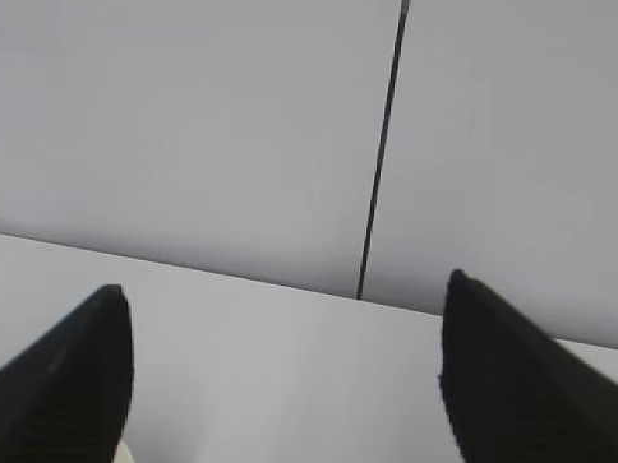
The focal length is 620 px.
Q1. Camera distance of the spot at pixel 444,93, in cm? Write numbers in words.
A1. Thirty-seven centimetres.

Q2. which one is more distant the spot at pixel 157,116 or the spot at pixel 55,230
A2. The spot at pixel 55,230.

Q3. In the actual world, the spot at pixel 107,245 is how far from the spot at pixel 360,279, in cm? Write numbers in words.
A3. Twenty-two centimetres.

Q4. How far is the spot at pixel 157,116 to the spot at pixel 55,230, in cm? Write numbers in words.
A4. Eighteen centimetres.

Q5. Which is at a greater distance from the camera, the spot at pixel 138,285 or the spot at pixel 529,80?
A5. The spot at pixel 138,285.

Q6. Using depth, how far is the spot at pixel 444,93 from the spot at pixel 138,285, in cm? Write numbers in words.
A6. Twenty-eight centimetres.

